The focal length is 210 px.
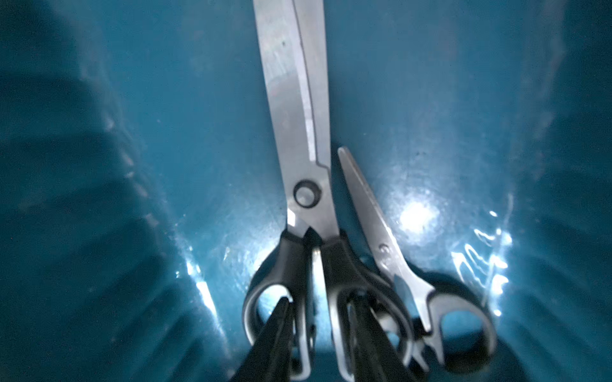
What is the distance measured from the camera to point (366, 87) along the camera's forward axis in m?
0.069

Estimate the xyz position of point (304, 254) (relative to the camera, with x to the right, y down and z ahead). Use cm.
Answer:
(-0.2, 2.3, 8.1)

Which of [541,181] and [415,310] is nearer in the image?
[541,181]

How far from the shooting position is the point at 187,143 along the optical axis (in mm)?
80

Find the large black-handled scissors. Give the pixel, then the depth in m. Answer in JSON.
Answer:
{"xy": [298, 132], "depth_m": 0.068}

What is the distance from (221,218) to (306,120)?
5.4cm

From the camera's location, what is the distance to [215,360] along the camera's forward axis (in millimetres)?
111

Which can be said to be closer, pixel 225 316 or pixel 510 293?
pixel 510 293

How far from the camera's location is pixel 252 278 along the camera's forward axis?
0.096 meters

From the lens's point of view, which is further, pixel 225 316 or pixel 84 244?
pixel 225 316

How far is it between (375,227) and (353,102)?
0.044m

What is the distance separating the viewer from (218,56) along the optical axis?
0.069 meters

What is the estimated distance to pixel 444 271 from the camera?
91 millimetres

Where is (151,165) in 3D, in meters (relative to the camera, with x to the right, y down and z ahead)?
(-0.062, -0.008, 0.083)

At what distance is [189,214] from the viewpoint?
9.0 centimetres

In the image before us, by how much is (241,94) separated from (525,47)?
0.086m

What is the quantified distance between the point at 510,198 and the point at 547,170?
13 mm

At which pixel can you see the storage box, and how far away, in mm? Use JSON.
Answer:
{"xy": [98, 164], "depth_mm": 72}

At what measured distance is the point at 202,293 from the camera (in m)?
0.104
